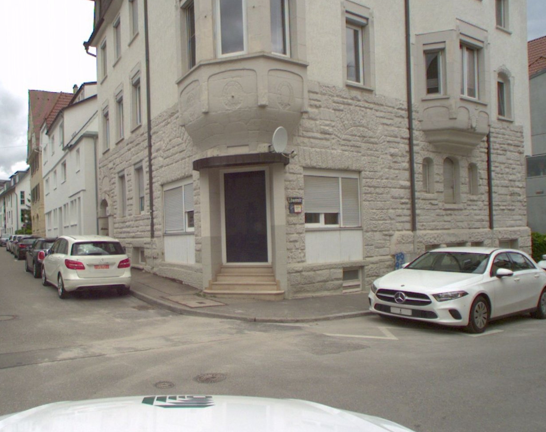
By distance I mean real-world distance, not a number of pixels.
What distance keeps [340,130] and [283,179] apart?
2739 millimetres

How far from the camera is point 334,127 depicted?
12.1 m

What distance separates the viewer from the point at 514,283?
9097mm

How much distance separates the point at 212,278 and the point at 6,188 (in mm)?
76560

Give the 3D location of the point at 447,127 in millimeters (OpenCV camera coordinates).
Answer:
(5015, -2593, 14732)

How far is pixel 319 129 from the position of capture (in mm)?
11665

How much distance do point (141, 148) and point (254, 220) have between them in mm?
6103

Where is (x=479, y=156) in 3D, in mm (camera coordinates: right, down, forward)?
(6763, -1989, 16996)

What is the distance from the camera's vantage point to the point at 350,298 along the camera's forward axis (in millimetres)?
10973

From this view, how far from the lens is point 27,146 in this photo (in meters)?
47.1

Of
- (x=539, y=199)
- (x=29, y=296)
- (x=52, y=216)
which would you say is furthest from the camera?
(x=52, y=216)

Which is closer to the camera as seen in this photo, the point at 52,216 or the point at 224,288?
the point at 224,288

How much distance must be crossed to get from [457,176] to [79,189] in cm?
1891

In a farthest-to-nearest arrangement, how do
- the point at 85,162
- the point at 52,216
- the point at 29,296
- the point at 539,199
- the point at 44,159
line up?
1. the point at 44,159
2. the point at 52,216
3. the point at 539,199
4. the point at 85,162
5. the point at 29,296

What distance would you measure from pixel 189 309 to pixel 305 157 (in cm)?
496

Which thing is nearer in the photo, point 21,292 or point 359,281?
point 21,292

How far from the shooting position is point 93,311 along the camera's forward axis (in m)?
8.21

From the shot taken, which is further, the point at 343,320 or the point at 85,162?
the point at 85,162

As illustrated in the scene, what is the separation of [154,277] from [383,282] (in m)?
7.12

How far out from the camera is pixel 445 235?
15222 millimetres

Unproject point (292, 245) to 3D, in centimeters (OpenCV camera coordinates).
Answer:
(36, 71, 1088)

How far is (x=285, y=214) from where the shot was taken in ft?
35.5

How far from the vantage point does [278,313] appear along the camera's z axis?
28.0ft
